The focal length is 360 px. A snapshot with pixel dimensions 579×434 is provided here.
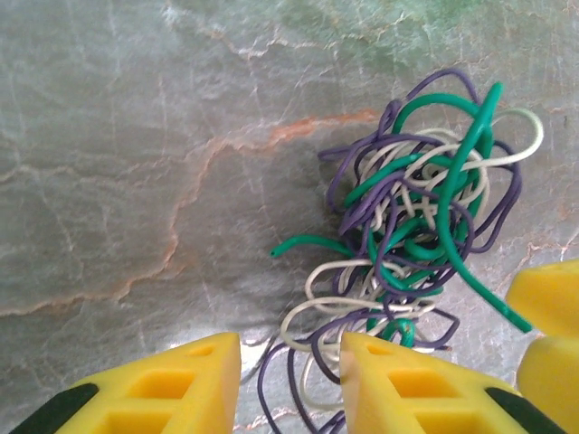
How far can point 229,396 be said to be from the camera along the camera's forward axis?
82 mm

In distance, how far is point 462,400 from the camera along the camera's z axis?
6.0cm

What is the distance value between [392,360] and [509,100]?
0.643 ft

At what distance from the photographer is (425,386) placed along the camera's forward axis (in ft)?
0.236

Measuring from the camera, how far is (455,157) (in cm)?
10.9

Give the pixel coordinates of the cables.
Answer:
(417, 235)

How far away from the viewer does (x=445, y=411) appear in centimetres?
5.8

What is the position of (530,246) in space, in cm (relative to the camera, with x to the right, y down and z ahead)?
(15.9, 1.8, 22.8)

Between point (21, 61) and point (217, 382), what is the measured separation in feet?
0.304

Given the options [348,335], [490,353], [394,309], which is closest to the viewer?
[348,335]

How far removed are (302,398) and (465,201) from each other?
0.321ft

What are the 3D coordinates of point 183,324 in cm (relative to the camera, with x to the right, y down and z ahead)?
(-3.3, 3.5, 11.6)

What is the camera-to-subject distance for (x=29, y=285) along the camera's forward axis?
0.308ft

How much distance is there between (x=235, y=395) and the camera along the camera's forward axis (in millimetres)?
90

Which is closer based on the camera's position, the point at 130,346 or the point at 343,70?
the point at 130,346

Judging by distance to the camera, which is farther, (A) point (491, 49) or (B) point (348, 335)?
(A) point (491, 49)

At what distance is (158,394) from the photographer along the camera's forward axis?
2.88 inches

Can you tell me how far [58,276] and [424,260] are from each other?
0.116 metres
